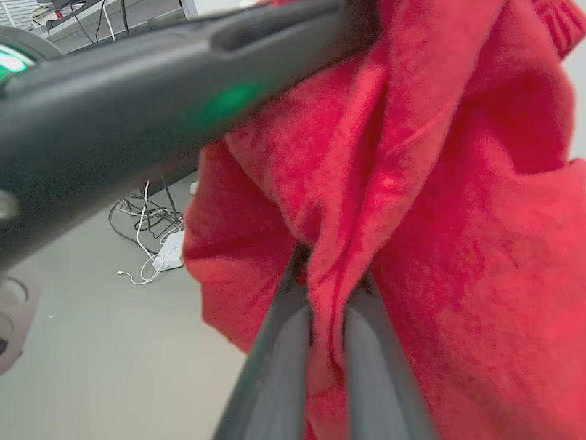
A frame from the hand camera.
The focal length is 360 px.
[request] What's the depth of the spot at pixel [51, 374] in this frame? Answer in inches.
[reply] 36.0 inches
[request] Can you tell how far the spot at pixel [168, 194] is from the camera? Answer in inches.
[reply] 68.5 inches
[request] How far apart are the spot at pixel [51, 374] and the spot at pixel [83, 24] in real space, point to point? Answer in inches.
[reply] 38.2 inches
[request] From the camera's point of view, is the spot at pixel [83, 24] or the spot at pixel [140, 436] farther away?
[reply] the spot at pixel [83, 24]
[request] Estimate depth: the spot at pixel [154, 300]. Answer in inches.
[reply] 42.2 inches
